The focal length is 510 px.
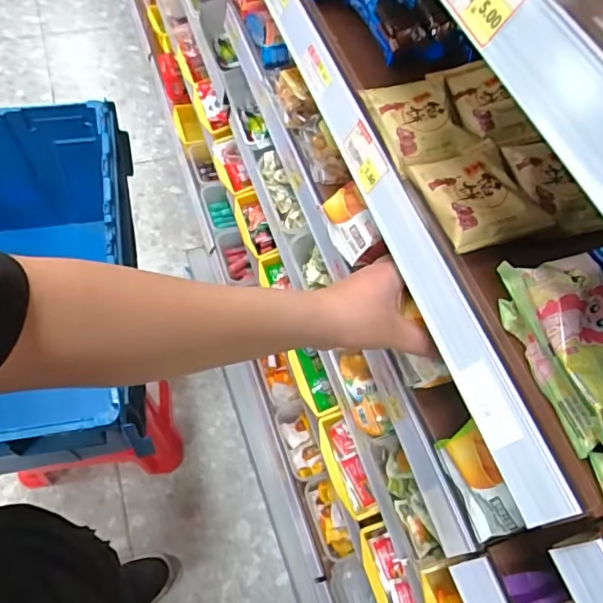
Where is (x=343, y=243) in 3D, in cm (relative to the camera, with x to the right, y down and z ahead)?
(4.9, -6.7, 59.6)

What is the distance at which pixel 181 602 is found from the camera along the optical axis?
1203 mm

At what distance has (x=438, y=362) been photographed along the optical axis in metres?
0.491

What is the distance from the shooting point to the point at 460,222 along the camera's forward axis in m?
0.421

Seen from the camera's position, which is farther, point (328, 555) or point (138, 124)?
point (138, 124)

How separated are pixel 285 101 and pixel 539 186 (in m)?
0.398

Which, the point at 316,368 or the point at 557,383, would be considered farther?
the point at 316,368

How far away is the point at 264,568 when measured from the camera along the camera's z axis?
125.7 centimetres

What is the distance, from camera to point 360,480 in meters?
0.863

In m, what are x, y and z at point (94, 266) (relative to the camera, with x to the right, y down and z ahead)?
(-0.155, -0.026, 0.382)

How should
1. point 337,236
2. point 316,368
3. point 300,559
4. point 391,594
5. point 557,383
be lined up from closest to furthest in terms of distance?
point 557,383 → point 337,236 → point 391,594 → point 316,368 → point 300,559

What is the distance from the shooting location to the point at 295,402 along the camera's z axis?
1.227 metres

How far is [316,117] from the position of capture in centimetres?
69.8

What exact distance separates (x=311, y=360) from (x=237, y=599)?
65.6cm

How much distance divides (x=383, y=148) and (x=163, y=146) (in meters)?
1.663

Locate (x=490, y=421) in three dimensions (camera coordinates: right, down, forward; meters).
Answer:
(0.144, 0.092, 0.389)

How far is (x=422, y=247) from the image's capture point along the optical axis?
458mm

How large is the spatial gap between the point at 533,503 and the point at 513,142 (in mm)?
331

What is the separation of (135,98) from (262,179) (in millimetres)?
1474

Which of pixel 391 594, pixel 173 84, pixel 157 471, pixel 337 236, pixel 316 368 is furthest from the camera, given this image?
pixel 173 84

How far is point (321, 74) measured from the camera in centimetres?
56.4

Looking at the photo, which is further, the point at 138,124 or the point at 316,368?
the point at 138,124

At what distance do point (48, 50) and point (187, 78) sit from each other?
1.264m
